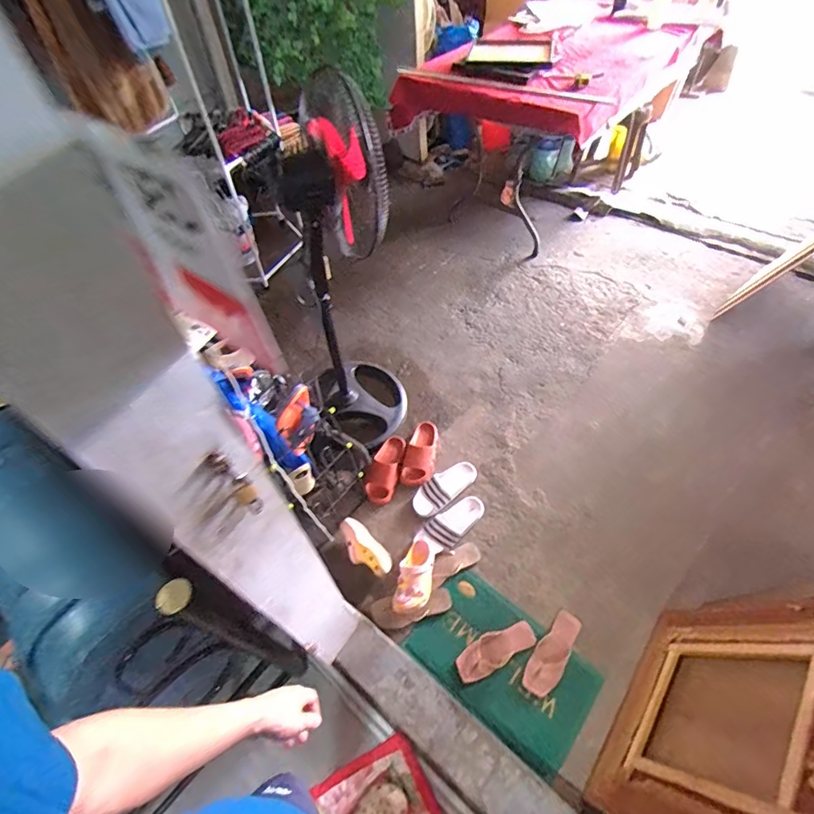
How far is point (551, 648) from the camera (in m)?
1.274
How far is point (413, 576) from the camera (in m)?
1.378
